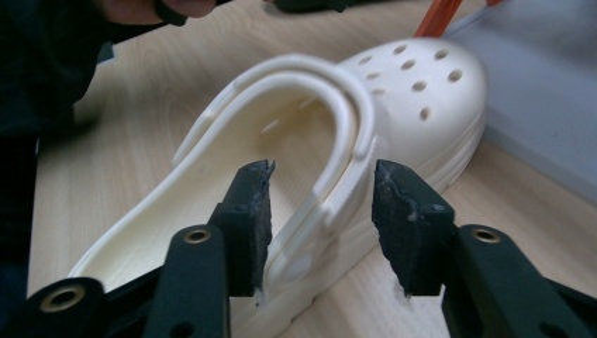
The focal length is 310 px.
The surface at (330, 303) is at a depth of 161 mm.
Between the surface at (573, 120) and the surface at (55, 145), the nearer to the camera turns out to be the surface at (573, 120).
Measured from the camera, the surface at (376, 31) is 318 mm away.
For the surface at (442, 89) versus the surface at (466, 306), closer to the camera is the surface at (466, 306).
